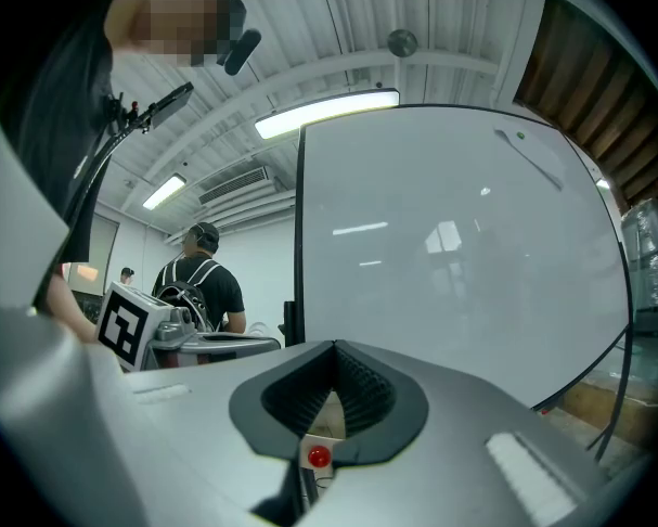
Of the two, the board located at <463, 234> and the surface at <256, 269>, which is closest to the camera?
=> board located at <463, 234>
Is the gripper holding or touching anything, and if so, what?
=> The gripper does not appear to be holding anything, although a round red object is visible beyond the opening between its jaws.
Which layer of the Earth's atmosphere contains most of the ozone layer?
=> The stratosphere.
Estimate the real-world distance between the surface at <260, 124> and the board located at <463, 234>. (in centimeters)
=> 159.2
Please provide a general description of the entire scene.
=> The photo shows an indoor space with a white ceiling, bright rectangular lights and a large blank whiteboard on the right. On the left, a person in dark clothing stands close to the camera, while another person wearing a cap and a backpack faces away. A grey gripper with dark jaws occupies the foreground, near a device bearing a black-and-white square marker.
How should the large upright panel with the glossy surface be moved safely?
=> Hold it by its frame and move it slowly.
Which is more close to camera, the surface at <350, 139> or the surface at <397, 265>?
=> surface at <397, 265>
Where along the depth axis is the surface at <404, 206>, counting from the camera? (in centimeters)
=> 31.5
